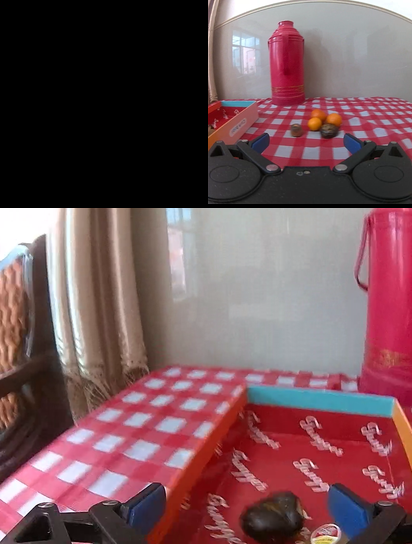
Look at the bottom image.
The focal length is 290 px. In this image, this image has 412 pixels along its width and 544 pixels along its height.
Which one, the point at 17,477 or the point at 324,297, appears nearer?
the point at 17,477

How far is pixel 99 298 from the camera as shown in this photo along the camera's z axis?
1.885ft

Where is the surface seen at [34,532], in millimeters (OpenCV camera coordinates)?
(-59, 48, 74)

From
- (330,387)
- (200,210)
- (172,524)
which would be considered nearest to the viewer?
(172,524)

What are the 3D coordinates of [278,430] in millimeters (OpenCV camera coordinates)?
(81, 60, 313)

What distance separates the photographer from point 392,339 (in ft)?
1.136

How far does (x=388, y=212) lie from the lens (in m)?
0.295

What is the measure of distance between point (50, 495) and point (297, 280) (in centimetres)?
50.9

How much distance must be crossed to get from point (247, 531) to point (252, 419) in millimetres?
157

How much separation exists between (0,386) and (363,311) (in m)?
0.736

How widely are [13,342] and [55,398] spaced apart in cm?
19.6

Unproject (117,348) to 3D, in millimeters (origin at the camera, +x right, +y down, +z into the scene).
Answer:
(-197, -64, 628)

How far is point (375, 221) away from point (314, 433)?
311mm

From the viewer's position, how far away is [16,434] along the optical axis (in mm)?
600

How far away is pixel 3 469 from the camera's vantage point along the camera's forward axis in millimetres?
527

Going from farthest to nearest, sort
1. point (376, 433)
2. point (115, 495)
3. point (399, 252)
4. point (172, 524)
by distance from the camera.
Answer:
point (399, 252)
point (376, 433)
point (115, 495)
point (172, 524)

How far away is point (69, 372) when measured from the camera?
0.593 m

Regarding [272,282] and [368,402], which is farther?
[272,282]

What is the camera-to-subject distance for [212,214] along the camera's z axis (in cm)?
53.4

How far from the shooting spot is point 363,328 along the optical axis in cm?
47.6

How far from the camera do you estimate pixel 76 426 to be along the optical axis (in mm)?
394

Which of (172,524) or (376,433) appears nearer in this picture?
(172,524)

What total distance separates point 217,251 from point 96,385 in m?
0.366
